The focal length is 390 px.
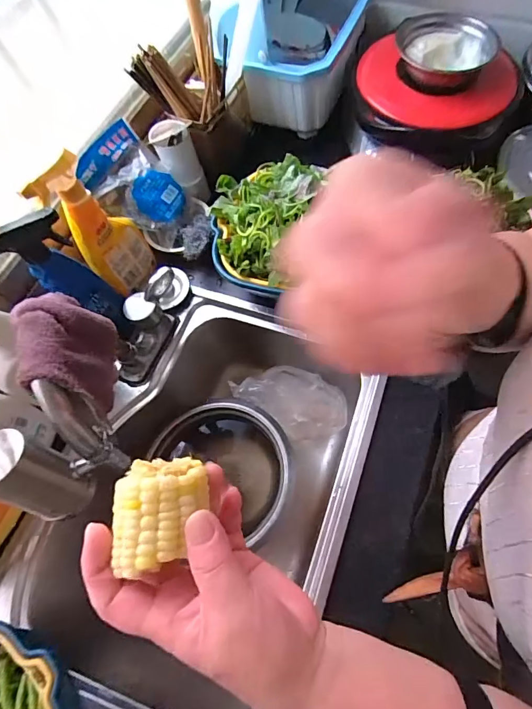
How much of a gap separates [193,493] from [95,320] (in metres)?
0.283

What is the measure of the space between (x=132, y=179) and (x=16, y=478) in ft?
1.625

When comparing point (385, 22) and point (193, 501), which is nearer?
point (193, 501)

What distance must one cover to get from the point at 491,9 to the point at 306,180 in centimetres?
67.6

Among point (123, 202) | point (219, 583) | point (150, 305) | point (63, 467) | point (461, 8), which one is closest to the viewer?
point (219, 583)

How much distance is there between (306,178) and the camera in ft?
1.841

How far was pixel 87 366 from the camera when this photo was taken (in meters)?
0.433

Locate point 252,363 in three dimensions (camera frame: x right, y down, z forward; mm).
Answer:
(-19, 15, 818)

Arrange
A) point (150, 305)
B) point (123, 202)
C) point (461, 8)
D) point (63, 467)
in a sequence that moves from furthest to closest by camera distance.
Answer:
point (461, 8) → point (123, 202) → point (150, 305) → point (63, 467)

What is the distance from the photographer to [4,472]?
0.376 m

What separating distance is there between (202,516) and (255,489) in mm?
553

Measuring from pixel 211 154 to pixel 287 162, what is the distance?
19.0 cm

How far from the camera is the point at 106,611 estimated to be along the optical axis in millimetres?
240

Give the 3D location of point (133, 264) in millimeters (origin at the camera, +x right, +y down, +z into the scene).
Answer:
(-213, -153, 686)

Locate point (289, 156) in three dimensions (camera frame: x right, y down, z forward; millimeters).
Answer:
(43, -324, 626)

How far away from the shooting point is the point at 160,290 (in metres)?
0.631

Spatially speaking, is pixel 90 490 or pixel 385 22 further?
pixel 385 22

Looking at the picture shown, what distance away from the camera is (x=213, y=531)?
0.234 meters

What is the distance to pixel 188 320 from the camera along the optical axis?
2.318ft

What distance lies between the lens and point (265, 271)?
0.595 metres

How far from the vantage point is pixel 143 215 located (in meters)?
0.693

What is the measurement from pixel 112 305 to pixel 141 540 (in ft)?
1.523

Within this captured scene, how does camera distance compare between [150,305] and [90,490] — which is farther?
[150,305]
